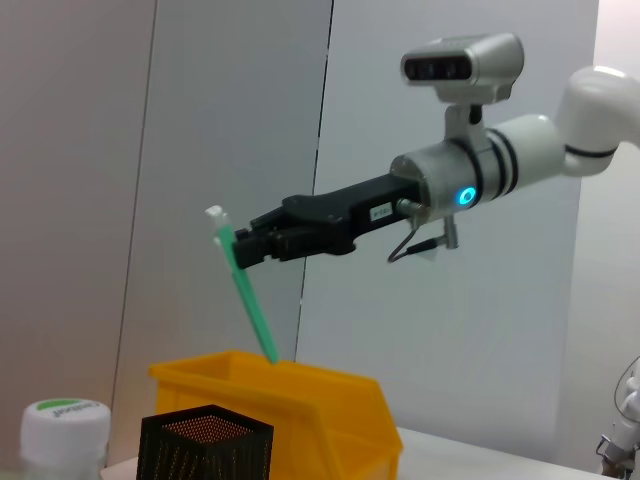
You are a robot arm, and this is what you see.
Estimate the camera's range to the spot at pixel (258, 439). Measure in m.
0.454 m
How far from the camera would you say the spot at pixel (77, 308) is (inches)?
23.0 in
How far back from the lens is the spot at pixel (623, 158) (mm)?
2280 mm
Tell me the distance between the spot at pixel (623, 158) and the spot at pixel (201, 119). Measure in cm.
202.2 cm
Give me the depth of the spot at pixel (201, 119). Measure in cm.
72.4 cm
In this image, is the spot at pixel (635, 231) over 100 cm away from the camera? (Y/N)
Y
